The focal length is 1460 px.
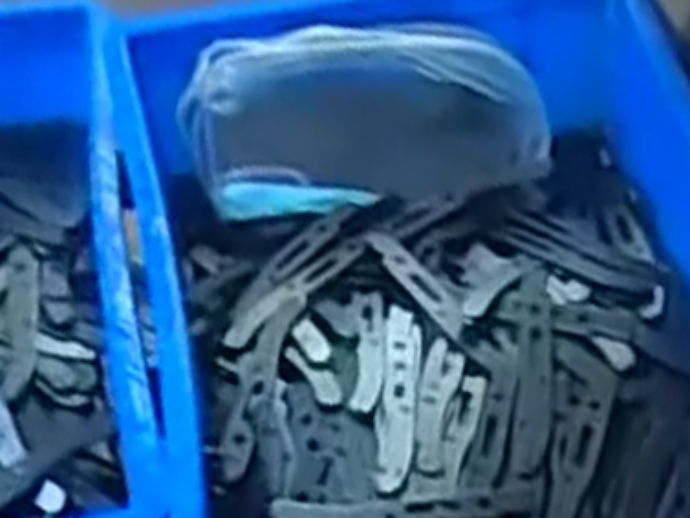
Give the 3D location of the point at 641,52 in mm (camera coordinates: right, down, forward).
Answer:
(156, -109, 772)

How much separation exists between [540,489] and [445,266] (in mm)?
169

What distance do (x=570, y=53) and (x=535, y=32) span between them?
0.082 ft

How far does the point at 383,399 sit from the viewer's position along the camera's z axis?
0.722 meters

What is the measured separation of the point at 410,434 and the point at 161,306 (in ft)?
0.441

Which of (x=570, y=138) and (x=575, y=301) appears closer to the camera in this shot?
(x=575, y=301)

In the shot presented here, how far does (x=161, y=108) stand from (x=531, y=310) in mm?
241

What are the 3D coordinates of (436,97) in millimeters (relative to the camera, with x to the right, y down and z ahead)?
(51, -89, 814)

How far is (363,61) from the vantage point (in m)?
0.811

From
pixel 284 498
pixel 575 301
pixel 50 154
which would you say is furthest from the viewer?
pixel 50 154

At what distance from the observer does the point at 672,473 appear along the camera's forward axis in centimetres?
70.9

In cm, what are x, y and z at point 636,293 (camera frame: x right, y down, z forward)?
(15.2, 1.8, 75.8)

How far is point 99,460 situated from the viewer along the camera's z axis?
72.1 cm

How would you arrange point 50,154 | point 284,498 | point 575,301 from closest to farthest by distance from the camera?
point 284,498
point 575,301
point 50,154

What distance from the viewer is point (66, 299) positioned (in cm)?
77.6

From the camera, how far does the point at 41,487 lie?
70.1 centimetres

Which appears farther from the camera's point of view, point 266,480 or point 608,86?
point 608,86

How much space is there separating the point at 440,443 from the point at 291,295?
0.408 ft

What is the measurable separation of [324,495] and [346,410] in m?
0.055

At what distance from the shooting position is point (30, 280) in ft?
2.588

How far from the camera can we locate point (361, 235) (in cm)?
79.7

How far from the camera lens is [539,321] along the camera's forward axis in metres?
0.753

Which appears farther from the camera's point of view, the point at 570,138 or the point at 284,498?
the point at 570,138
